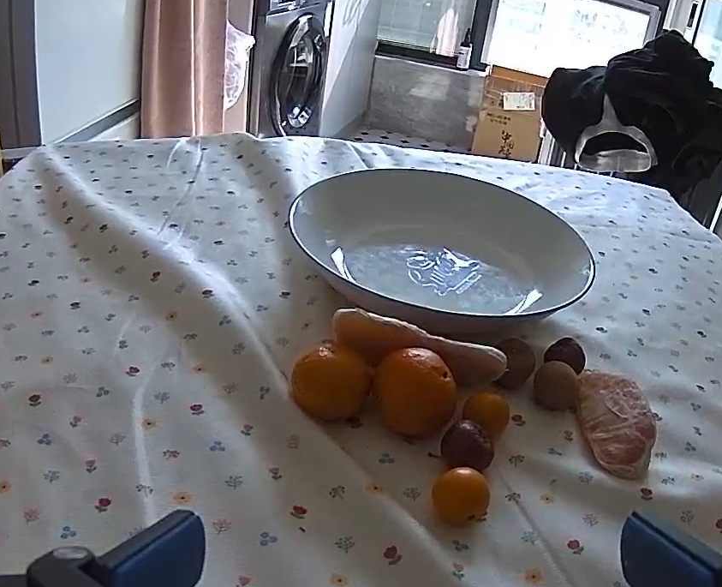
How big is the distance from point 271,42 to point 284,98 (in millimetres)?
243

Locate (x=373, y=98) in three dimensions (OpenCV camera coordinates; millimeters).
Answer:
(51, -953, 3007)

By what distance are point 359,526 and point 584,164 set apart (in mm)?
1255

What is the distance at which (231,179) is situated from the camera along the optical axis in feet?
1.83

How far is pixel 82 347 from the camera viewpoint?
0.34 metres

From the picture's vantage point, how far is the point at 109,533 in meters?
0.24

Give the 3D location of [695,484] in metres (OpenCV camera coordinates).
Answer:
(0.175, 0.097, 0.290)

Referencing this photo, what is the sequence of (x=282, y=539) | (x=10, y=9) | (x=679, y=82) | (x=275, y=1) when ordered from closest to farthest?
1. (x=282, y=539)
2. (x=10, y=9)
3. (x=679, y=82)
4. (x=275, y=1)

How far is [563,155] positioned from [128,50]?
38.03 inches

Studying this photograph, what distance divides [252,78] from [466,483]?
1688 mm

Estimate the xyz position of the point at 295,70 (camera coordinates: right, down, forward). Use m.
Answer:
(-0.222, -0.729, 1.991)

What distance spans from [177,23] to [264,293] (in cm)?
105.0

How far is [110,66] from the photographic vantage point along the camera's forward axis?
1.13 metres

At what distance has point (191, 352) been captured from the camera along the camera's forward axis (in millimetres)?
349

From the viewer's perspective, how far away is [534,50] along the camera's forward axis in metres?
2.81

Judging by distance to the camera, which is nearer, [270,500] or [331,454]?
[270,500]

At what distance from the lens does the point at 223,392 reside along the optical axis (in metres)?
0.33

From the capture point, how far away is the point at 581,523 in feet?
0.89

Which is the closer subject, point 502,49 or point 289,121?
point 289,121

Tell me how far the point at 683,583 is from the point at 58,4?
1.15 m

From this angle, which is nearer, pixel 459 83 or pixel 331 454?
pixel 331 454

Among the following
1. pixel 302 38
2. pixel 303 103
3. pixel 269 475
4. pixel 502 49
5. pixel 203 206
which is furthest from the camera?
pixel 502 49

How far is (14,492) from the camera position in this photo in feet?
0.82
